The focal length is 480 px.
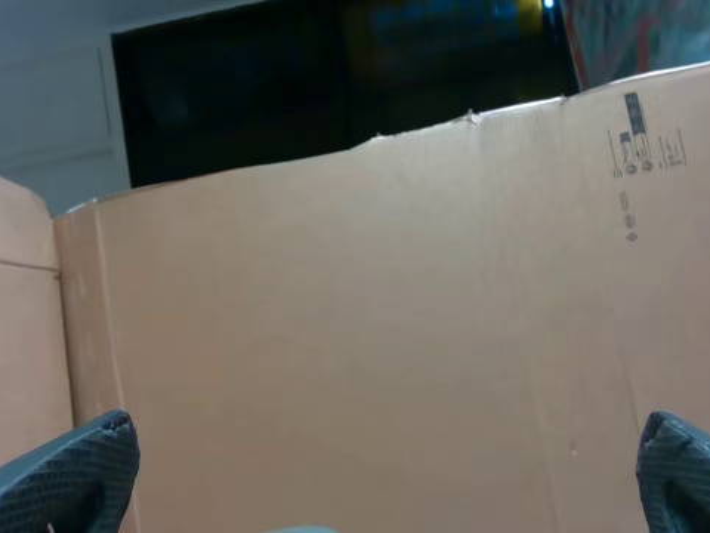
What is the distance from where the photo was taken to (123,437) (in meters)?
0.093

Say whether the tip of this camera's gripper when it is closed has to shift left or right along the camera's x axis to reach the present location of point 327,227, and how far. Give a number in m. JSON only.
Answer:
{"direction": "left", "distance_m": 0.047}

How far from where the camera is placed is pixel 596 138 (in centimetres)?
71.6

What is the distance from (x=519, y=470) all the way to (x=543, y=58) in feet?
7.836

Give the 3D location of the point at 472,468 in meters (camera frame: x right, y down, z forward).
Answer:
(0.178, 0.306, 0.717)

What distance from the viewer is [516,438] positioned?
0.710 metres

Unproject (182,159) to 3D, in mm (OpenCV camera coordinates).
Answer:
(-930, -581, 2647)

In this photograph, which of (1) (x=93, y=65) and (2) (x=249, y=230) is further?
(1) (x=93, y=65)

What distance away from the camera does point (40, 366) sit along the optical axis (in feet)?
2.641

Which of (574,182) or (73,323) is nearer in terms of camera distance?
(574,182)

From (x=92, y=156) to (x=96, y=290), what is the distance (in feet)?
7.176

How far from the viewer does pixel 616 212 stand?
0.706 metres

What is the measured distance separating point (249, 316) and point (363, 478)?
1.027 ft

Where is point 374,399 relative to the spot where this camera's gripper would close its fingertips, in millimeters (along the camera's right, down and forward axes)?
(28, 172, 651)

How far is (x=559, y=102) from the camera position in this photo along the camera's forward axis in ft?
2.384

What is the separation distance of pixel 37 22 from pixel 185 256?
2.820 m

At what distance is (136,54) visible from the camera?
8.896 ft

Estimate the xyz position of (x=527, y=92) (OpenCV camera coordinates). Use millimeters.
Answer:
(911, -918, 2490)

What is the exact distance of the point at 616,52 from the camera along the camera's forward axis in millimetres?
1969

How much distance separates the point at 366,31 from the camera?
8.505ft

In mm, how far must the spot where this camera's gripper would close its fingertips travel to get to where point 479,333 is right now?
660

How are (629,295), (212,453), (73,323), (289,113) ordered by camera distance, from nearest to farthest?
(629,295) < (212,453) < (73,323) < (289,113)

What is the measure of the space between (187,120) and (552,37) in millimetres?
2011

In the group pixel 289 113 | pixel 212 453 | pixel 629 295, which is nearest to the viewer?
pixel 629 295

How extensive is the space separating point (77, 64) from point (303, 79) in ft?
4.204

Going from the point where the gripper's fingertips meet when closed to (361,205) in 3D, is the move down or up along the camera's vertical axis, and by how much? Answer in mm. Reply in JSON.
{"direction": "up", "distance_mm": 131}
